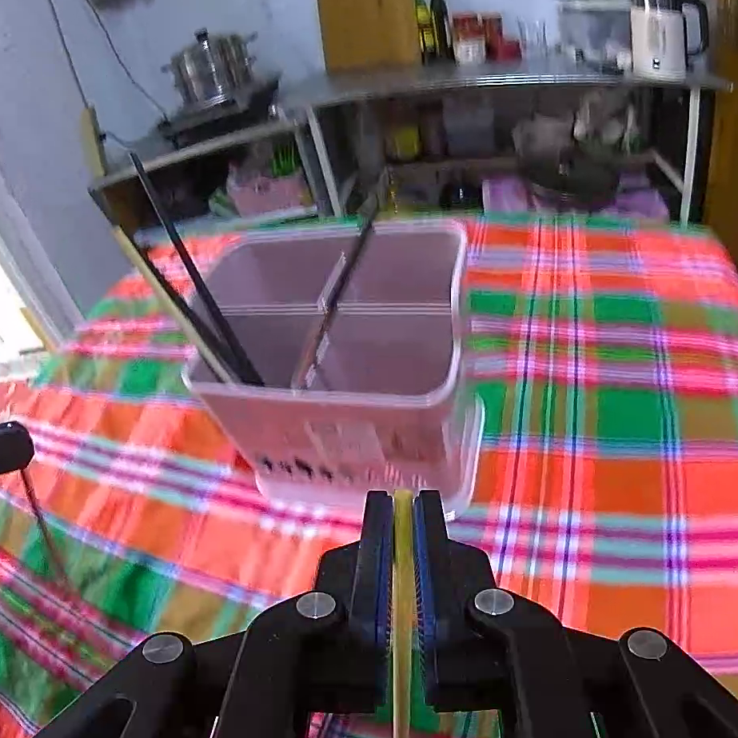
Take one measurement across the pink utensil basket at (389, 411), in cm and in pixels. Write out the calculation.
Real size ~ 17.1 cm
Edge pixels: (321, 227), (342, 507)
Size in the image = sqrt((342 - 321)**2 + (507 - 227)**2) = 281 px
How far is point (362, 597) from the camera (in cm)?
8.1
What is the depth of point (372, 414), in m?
0.226
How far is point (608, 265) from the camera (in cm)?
43.1
